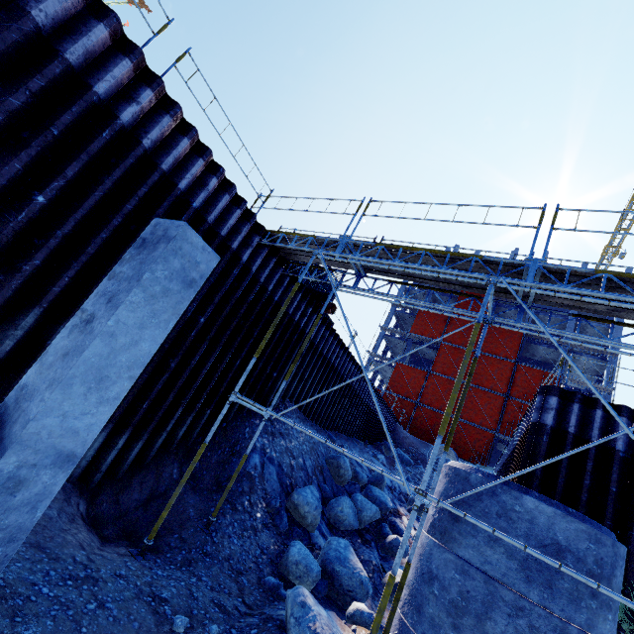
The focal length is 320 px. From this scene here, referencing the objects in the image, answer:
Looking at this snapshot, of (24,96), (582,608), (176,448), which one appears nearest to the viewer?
(24,96)

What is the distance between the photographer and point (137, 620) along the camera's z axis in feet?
13.9

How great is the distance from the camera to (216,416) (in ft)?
31.3

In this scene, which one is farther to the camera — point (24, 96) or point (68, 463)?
point (24, 96)

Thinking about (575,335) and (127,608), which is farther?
(575,335)

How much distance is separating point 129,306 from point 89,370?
68 centimetres

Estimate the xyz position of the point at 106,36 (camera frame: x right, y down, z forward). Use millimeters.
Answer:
(-3554, -4741, 5352)

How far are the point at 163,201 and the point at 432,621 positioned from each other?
9.55 m

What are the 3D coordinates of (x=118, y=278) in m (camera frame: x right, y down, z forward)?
(-2.05, -0.39, 3.28)

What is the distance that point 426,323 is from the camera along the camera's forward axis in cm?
4000

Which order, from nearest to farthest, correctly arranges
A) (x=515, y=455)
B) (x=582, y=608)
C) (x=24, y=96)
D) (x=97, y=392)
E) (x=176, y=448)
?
(x=97, y=392)
(x=24, y=96)
(x=582, y=608)
(x=176, y=448)
(x=515, y=455)

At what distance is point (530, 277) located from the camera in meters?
5.58

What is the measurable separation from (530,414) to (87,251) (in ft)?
42.4

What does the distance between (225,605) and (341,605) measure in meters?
3.01

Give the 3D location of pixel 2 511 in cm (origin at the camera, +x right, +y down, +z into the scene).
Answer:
(-260, 161, 262)

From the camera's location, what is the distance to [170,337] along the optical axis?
763 cm

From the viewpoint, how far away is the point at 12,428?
2678 mm

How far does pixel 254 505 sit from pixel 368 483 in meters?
8.33

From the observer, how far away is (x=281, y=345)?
37.2ft

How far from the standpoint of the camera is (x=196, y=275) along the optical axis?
361cm

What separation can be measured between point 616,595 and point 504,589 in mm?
2377

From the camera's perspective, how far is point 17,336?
5285 millimetres

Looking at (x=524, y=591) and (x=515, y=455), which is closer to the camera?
(x=524, y=591)
